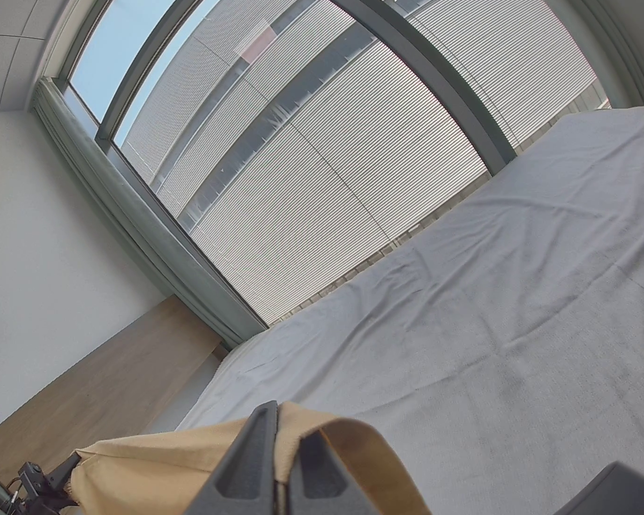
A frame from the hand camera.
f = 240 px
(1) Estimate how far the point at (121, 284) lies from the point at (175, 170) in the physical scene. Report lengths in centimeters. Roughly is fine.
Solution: It's about 71 centimeters.
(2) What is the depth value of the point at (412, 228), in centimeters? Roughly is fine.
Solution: Depth: 107 centimeters.
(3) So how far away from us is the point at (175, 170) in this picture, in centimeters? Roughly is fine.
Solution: I'd estimate 117 centimeters.
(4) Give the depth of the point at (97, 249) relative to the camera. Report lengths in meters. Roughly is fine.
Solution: Around 1.02 meters.
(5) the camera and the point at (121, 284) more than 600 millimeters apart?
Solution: yes
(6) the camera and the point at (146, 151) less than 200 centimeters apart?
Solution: yes
